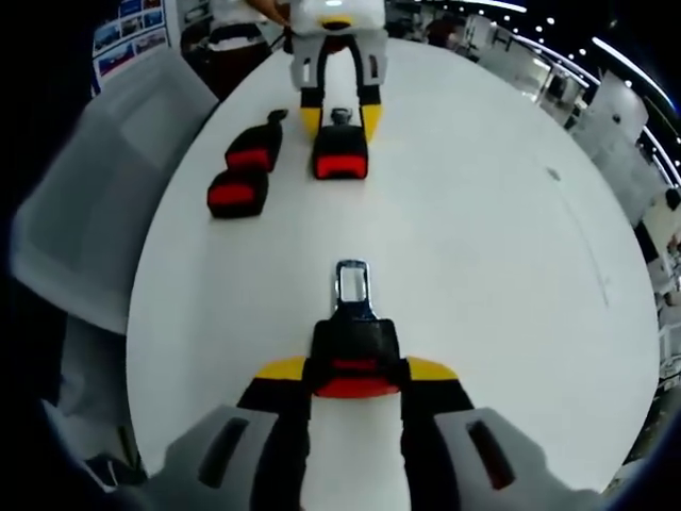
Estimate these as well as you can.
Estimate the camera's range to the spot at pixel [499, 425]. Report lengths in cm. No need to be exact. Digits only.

4

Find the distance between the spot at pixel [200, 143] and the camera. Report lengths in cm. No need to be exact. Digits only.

25

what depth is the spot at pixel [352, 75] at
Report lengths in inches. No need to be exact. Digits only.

15

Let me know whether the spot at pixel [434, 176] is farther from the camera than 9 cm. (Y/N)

Y

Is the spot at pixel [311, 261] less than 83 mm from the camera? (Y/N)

N

